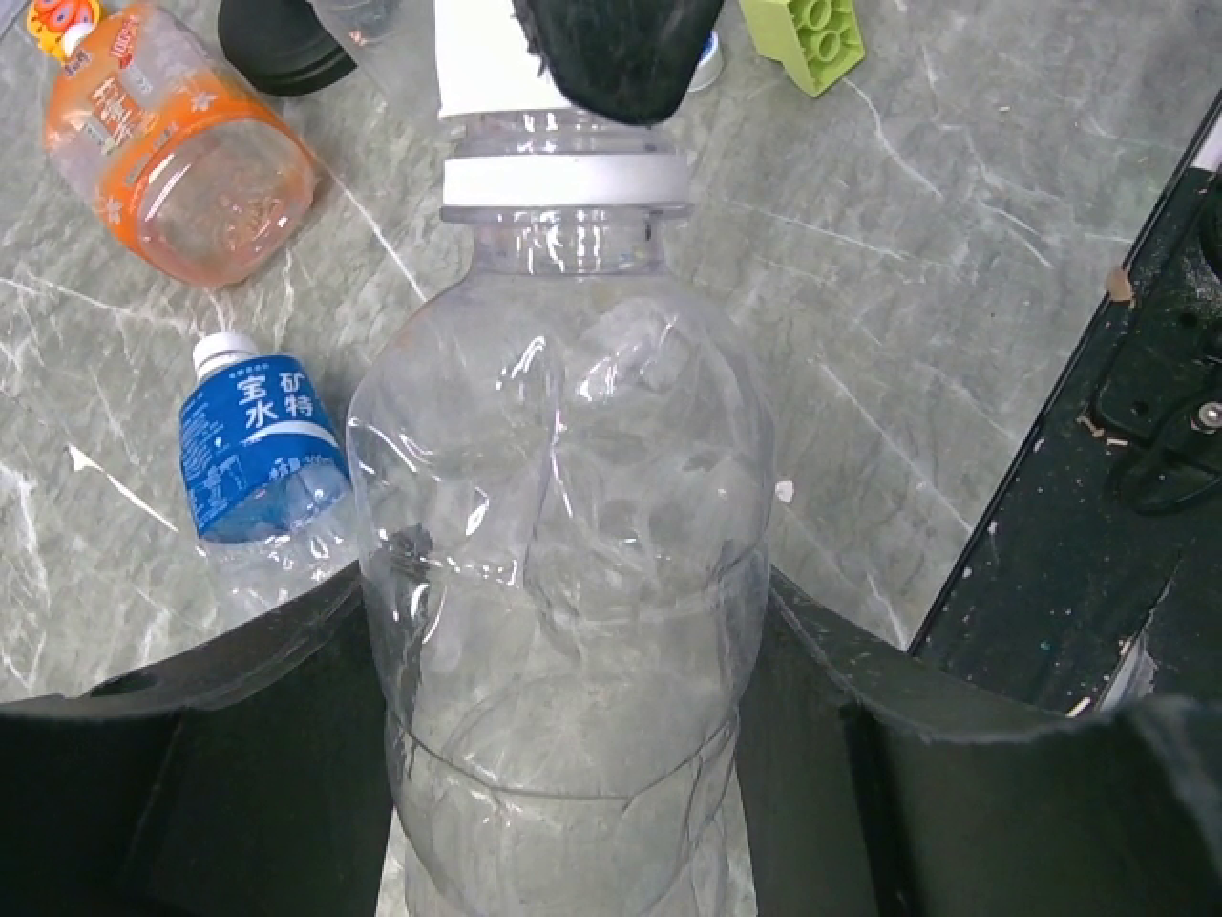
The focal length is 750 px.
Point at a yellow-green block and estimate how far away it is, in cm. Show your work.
Location: (812, 37)
Edges: (757, 47), (863, 47)
Size in pixels = 863 − 757 = 106 px
Real size ≈ 5.0 cm
Depth = focal length × real size / size in pixels = 750 × 5.0 / 106 = 35.4 cm
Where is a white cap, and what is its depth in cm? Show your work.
Location: (226, 348)
Edges: (193, 363), (249, 338)
Size in pixels = √((249 − 193)² + (363 − 338)²) = 61 px
Real size ≈ 2.8 cm
Depth = focal length × real size / size in pixels = 750 × 2.8 / 61 = 34.4 cm
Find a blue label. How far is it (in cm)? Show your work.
Location: (256, 425)
Edges: (181, 468), (321, 405)
Size in pixels = √((321 − 181)² + (468 − 405)²) = 154 px
Real size ≈ 7.0 cm
Depth = focal length × real size / size in pixels = 750 × 7.0 / 154 = 34.1 cm
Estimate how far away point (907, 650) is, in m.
0.290
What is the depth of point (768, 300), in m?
0.338
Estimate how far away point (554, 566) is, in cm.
8.7
